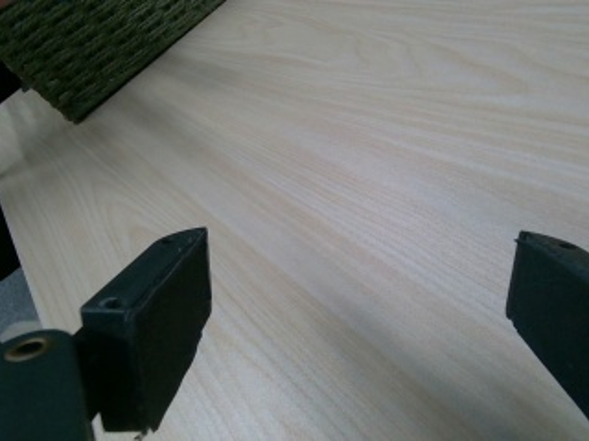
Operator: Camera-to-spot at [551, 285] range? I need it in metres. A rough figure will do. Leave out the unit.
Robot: 0.07
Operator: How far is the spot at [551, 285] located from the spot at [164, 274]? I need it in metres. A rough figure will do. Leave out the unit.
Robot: 0.08
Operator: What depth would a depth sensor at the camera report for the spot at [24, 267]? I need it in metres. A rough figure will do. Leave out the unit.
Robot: 0.27
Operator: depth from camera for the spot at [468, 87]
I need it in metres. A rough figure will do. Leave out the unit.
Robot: 0.19
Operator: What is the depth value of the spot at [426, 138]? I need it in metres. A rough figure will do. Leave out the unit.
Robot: 0.18
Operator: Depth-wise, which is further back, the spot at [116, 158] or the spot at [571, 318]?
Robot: spot at [116, 158]
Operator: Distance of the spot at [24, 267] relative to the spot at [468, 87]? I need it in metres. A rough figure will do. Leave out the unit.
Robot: 0.29
